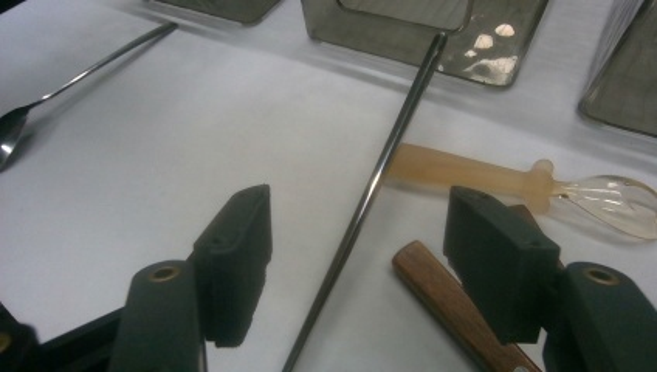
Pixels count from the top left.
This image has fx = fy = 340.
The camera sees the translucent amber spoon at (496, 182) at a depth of 6 inches.
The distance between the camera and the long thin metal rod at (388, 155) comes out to 7 inches.
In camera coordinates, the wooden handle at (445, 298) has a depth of 5 inches.
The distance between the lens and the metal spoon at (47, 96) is 10 inches.
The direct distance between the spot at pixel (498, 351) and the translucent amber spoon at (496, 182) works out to 3 inches.
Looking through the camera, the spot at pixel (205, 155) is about 8 inches away.
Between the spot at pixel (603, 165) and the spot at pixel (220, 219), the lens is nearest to the spot at pixel (220, 219).
